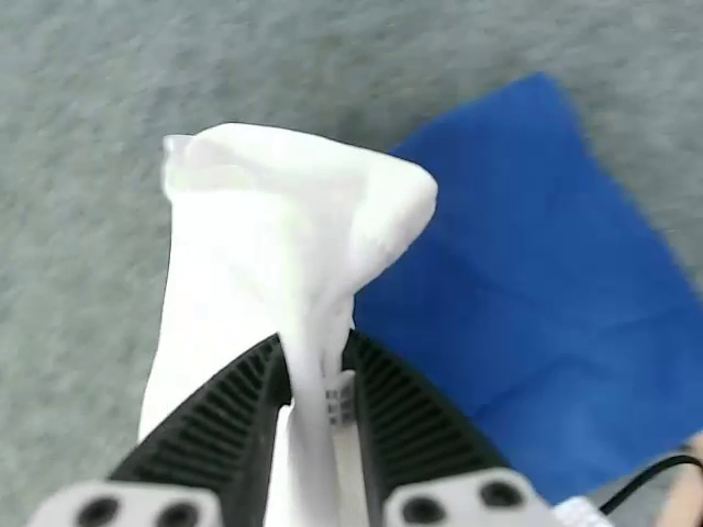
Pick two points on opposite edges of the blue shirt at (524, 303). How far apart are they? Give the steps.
Actual size ≈ 16.1 cm
Edges: (410, 139), (638, 466)
Size in pixels = sqrt((638 - 410)^2 + (466 - 139)^2) = 399 px
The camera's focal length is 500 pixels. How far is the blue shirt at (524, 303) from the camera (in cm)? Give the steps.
Depth = focal length * actual size / size in pixels = 500 * 16.1 / 399 = 20.2 cm
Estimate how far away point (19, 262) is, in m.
0.268
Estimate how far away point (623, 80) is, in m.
0.221
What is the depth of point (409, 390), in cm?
10.2
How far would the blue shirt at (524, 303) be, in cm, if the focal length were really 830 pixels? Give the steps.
Depth = focal length * actual size / size in pixels = 830 * 16.1 / 399 = 33.5 cm
